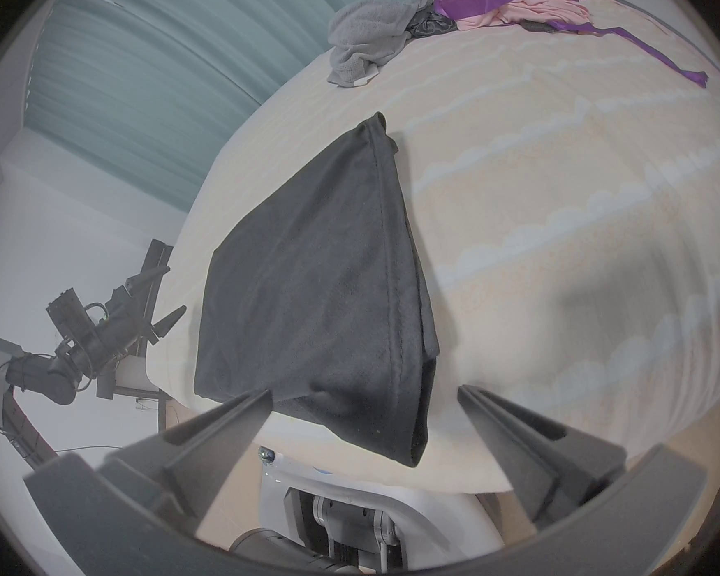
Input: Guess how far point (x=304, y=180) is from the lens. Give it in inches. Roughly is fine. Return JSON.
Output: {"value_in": 7}
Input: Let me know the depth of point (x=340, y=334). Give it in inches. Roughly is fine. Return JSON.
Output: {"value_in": 5}
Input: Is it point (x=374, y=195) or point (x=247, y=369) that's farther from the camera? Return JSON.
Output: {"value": "point (x=247, y=369)"}
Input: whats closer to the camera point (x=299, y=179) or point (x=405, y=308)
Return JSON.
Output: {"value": "point (x=405, y=308)"}
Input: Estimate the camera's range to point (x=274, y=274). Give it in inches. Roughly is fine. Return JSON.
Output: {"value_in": 7}
